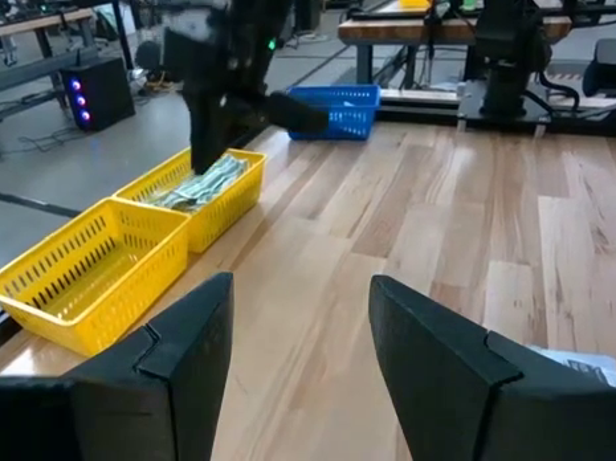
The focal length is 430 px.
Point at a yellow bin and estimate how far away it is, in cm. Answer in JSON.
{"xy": [77, 289], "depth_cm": 41.6}
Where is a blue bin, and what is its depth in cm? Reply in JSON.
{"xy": [351, 115], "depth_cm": 65.8}
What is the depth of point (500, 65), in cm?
63.4
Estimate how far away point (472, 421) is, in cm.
6.4
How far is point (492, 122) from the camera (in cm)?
66.2
